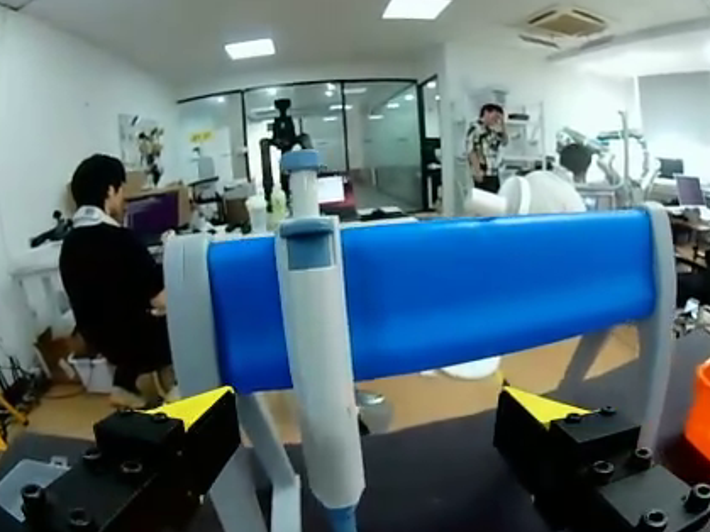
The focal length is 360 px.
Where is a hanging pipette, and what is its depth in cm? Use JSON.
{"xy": [316, 365], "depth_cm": 12.5}
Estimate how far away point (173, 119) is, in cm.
475.9
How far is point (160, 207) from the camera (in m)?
1.693
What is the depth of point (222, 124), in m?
5.127
